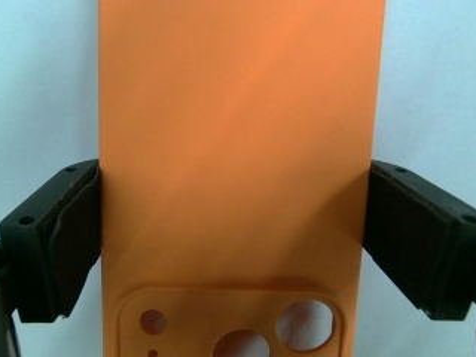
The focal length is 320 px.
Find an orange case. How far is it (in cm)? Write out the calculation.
Location: (238, 79)
Edge pixels: (104, 178), (366, 178)
Size in the image = 366 - 104 = 262 px
True size: about 6.8 cm
Depth = focal length * true size / size in the image = 320 * 6.8 / 262 = 8.3 cm
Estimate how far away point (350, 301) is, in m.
0.089
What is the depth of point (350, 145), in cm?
8.3
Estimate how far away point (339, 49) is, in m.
0.080
